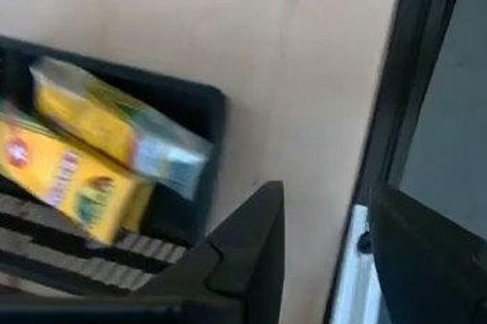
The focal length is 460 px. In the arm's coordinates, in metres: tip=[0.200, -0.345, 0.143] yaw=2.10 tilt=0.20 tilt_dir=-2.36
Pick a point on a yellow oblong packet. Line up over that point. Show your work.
Yellow oblong packet: pixel (73, 178)
Spot straight below the gripper: (314, 126)
Gap right in the picture ≈ -0.117 m
Gap up in the picture ≈ -0.022 m
Picture right, in the arm's axes = (cos(yaw), sin(yaw)) = (cos(2.10), sin(2.10)) = (-0.505, 0.863)
Picture up, in the arm's axes = (-sin(yaw), cos(yaw)) = (-0.863, -0.505)
Move = gap right · picture right + gap up · picture up = -0.117 · (-0.505, 0.863) + (-0.022) · (-0.863, -0.505) = (0.078, -0.090) m
New position = tip + move = (0.200, -0.345) + (0.078, -0.090) = (0.278, -0.435) m
Length of the move = √(0.078² + (-0.090)²) = 0.119 m
Lined up before moving (within 0.02 m)? 0.119 ≥ 0.02, so no
